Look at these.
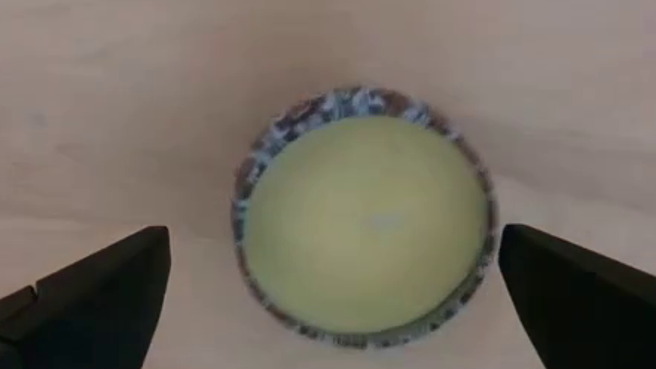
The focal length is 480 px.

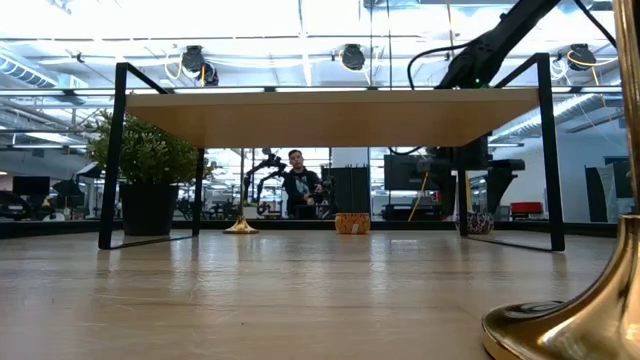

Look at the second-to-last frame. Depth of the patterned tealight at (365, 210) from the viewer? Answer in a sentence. I'd estimate 4.4 inches.
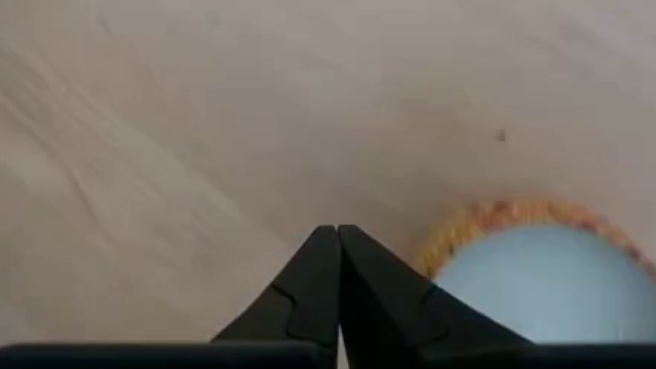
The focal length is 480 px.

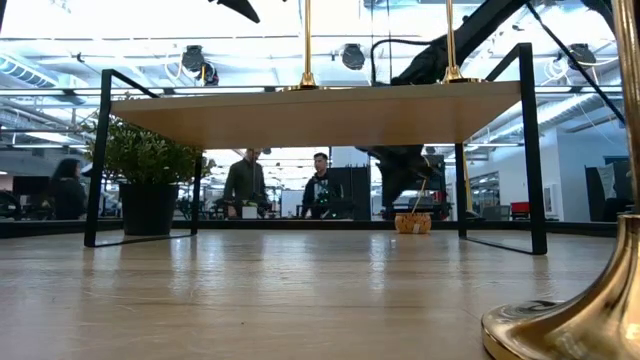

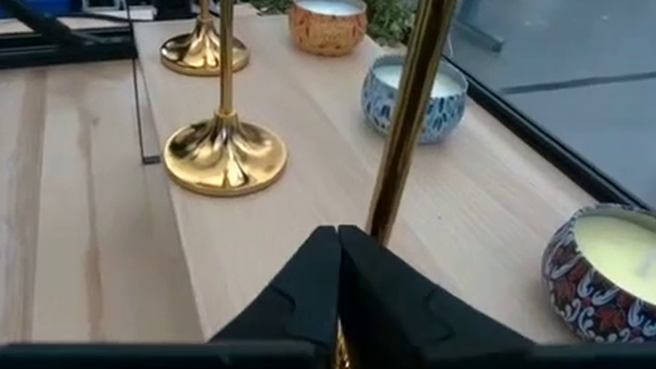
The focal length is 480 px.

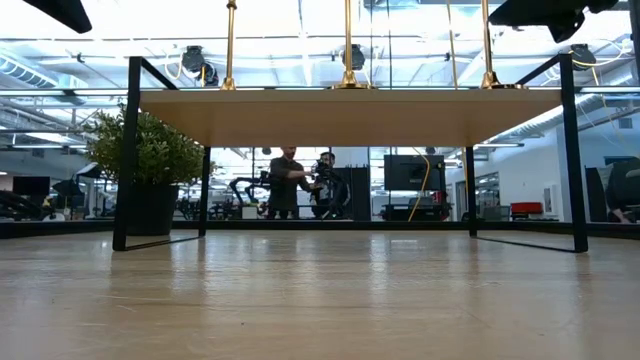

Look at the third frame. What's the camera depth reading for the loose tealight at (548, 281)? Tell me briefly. 5.8 inches from the camera.
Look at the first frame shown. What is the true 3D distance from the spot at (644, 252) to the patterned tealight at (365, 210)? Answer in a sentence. It comes to 4.2 inches.
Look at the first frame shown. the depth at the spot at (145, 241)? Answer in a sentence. I'd say 3.6 inches.
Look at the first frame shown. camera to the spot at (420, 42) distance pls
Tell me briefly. About 5.3 inches from the camera.
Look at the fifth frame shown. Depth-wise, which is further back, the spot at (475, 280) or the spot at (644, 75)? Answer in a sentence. The spot at (644, 75) sits farther back.
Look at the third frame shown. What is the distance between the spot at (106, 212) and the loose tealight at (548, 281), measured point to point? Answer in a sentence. That's roughly 5.9 inches.
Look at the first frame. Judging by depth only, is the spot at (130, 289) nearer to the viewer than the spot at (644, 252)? Yes
